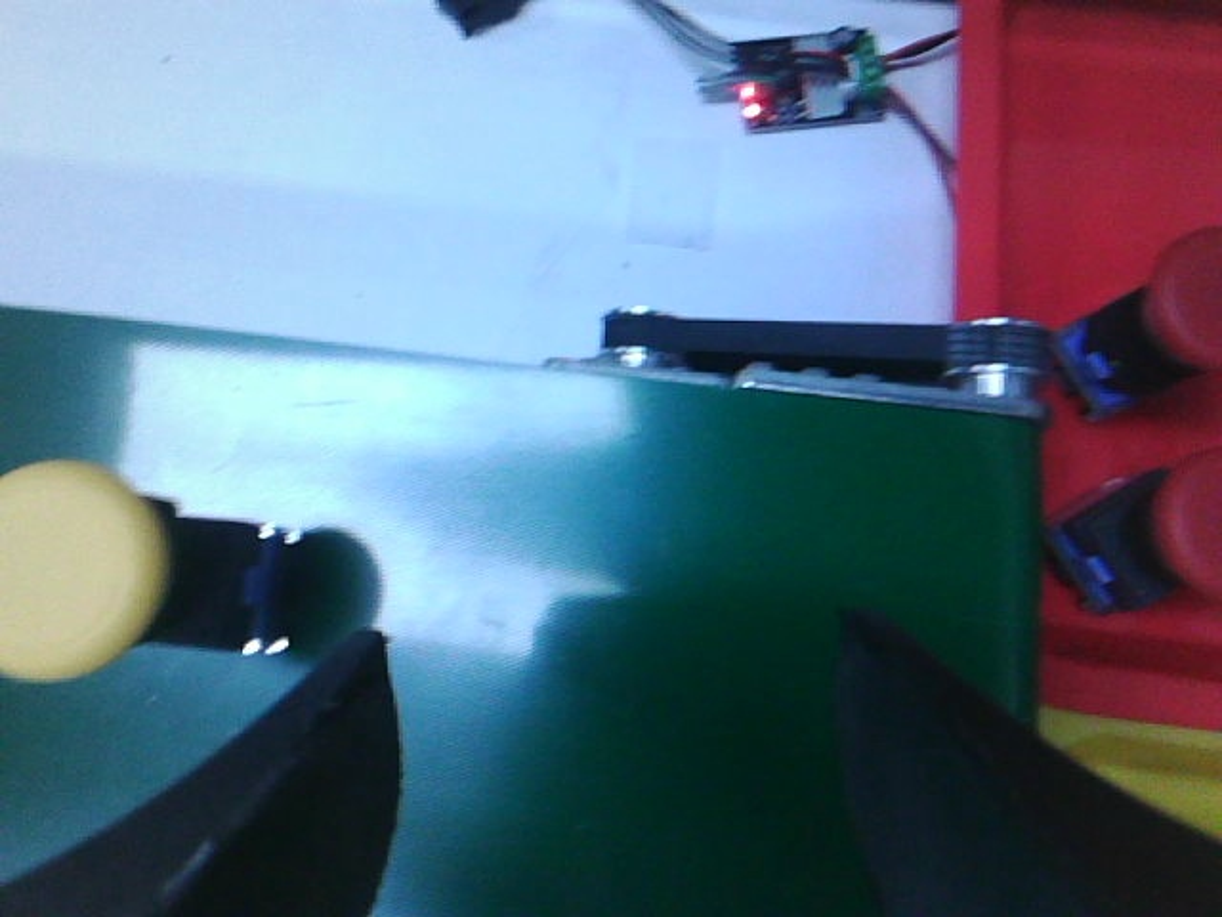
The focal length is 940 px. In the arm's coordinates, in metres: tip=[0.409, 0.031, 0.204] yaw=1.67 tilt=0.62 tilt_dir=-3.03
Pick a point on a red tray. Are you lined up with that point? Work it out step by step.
Red tray: at (1089, 96)
Going straight down, the gripper lands at: (635, 691)
Gap right in the image ≈ 0.160 m
Gap up in the image ≈ 0.193 m
Image right, in the arm's axes = (cos(yaw), sin(yaw)) = (cos(1.67), sin(1.67)) = (-0.099, 0.995)
Image up, in the arm's axes = (-sin(yaw), cos(yaw)) = (-0.995, -0.099)
Move = gap right * image right + gap up * image up = 0.160 * (-0.099, 0.995) + 0.193 * (-0.995, -0.099) = (-0.208, 0.140) m
Goal = tip + move = (0.409, 0.031) + (-0.208, 0.140) = (0.201, 0.171) m
Distance to move = sqrt((-0.208)^2 + 0.140^2) = 0.251 m
Lined up (within 0.02 m)? 0.251 >= 0.02, so no
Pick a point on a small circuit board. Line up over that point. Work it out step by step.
Small circuit board: at (804, 81)
Going straight down, the gripper lands at: (635, 691)
Gap right in the image ≈ 0.064 m
Gap up in the image ≈ 0.202 m
Image right, in the arm's axes = (cos(yaw), sin(yaw)) = (cos(1.67), sin(1.67)) = (-0.099, 0.995)
Image up, in the arm's axes = (-sin(yaw), cos(yaw)) = (-0.995, -0.099)
Move = gap right * image right + gap up * image up = 0.064 * (-0.099, 0.995) + 0.202 * (-0.995, -0.099) = (-0.207, 0.044) m
Goal = tip + move = (0.409, 0.031) + (-0.207, 0.044) = (0.202, 0.075) m
Distance to move = sqrt((-0.207)^2 + 0.044^2) = 0.212 m
Lined up before moving (within 0.02 m)? 0.212 >= 0.02, so no
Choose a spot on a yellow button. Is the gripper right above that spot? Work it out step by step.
Yellow button: at (83, 539)
Going straight down, the gripper lands at: (635, 691)
Gap right in the image ≈ -0.092 m
Gap up in the image ≈ 0.027 m
Image right, in the arm's axes = (cos(yaw), sin(yaw)) = (cos(1.67), sin(1.67)) = (-0.099, 0.995)
Image up, in the arm's axes = (-sin(yaw), cos(yaw)) = (-0.995, -0.099)
Move = gap right * image right + gap up * image up = -0.092 * (-0.099, 0.995) + 0.027 * (-0.995, -0.099) = (-0.018, -0.094) m
Goal = tip + move = (0.409, 0.031) + (-0.018, -0.094) = (0.391, -0.063) m
Distance to move = sqrt((-0.018)^2 + (-0.094)^2) = 0.096 m
Lined up (within 0.02 m)? 0.096 >= 0.02, so no
